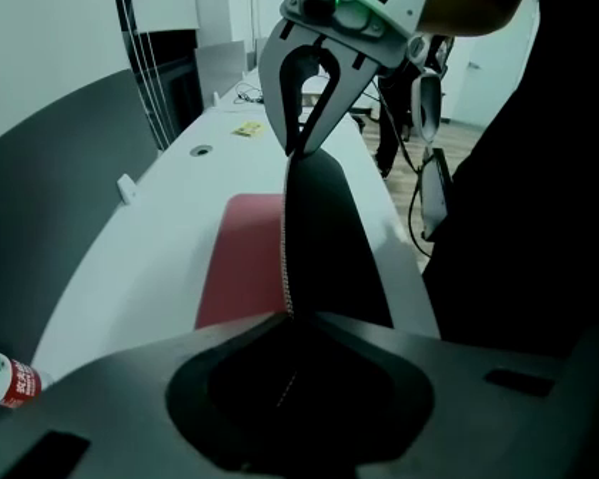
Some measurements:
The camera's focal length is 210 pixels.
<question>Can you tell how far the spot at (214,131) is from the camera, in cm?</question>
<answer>61.3cm</answer>
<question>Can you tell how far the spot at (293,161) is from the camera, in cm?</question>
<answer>17.3cm</answer>
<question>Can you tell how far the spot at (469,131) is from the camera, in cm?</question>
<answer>280.3cm</answer>
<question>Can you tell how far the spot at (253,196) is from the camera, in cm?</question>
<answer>42.1cm</answer>
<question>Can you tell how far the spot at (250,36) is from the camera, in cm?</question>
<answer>154.5cm</answer>
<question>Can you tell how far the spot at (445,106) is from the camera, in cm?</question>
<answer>259.2cm</answer>
